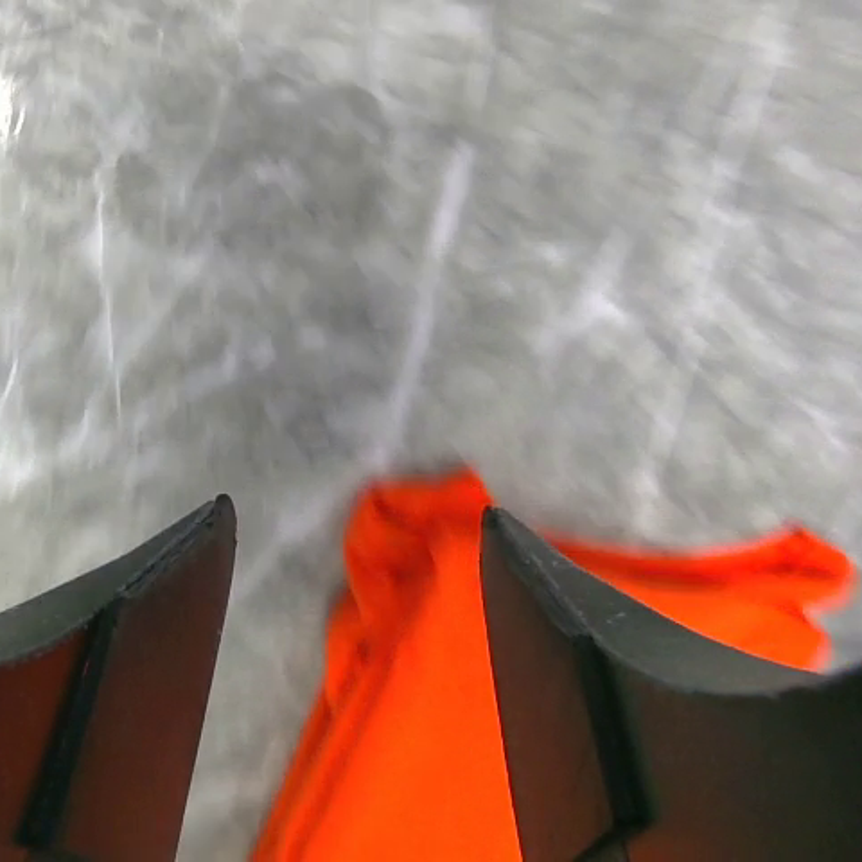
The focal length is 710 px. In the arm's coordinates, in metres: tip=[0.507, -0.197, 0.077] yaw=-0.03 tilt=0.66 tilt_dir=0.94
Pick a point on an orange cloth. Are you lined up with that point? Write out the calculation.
Orange cloth: pixel (395, 776)
Spot straight below the gripper: (277, 426)
Error right in the picture ≈ 0.030 m
Error up in the picture ≈ -0.123 m
Picture right, in the arm's axes = (cos(yaw), sin(yaw)) = (cos(-0.03), sin(-0.03)) = (1.000, -0.030)
Picture up, in the arm's axes = (-sin(yaw), cos(yaw)) = (0.030, 1.000)
Move = error right × picture right + error up × picture up = 0.030 × (1.000, -0.030) + (-0.123) × (0.030, 1.000) = (0.026, -0.124) m
Target = tip + move = (0.507, -0.197) + (0.026, -0.124) = (0.533, -0.321) m
Distance to move = √(0.026² + (-0.124)²) = 0.127 m
Lined up (within 0.02 m)? 0.127 ≥ 0.02, so no
